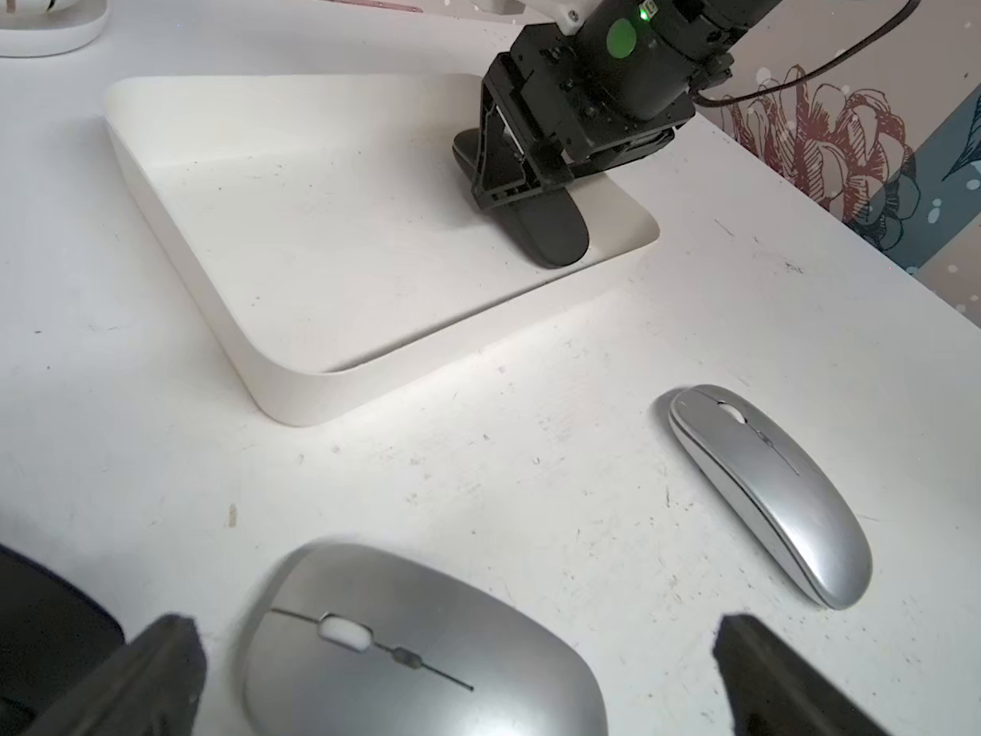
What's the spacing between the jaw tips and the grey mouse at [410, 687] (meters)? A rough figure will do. 0.07 meters
